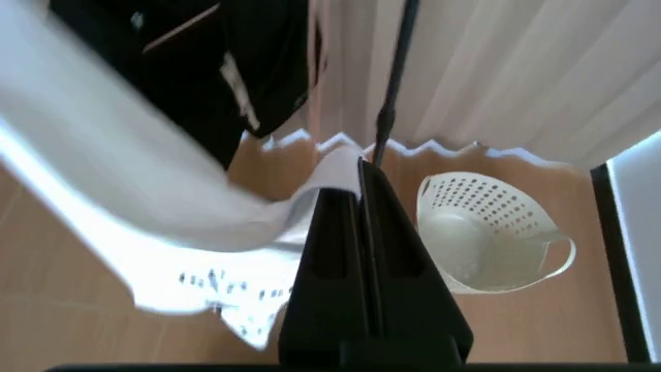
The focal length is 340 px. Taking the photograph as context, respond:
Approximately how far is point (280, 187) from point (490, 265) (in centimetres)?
88.4

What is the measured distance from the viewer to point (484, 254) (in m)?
1.302

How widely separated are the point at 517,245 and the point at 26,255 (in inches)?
74.68

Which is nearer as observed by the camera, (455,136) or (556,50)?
(556,50)

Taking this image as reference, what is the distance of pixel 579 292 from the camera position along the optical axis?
1.274 meters

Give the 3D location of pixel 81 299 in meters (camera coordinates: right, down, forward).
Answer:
(-0.938, 0.433, 1.286)

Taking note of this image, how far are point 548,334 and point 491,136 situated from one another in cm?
77.4

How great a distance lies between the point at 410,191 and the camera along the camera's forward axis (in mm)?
1456

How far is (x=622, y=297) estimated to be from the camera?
1234mm

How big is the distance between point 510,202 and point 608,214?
53.3 centimetres

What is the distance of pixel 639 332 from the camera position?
1.155 metres

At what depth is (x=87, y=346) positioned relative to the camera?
3.991ft

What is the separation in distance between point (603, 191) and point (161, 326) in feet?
6.038

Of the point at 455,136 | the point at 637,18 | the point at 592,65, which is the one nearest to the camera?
the point at 637,18

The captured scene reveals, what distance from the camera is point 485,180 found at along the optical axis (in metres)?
1.146

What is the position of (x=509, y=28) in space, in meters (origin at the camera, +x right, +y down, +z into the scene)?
(0.494, -0.424, 0.897)

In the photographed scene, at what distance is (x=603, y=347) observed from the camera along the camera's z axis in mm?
1194

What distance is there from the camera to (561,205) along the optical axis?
1.427m

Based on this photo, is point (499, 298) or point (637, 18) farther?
point (499, 298)

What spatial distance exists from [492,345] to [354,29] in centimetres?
117.1

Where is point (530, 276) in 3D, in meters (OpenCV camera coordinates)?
(0.627, 0.277, 1.026)

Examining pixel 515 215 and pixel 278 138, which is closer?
pixel 515 215

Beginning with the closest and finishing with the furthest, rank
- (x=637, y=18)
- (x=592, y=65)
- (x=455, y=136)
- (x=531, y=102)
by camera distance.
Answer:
(x=637, y=18), (x=592, y=65), (x=531, y=102), (x=455, y=136)
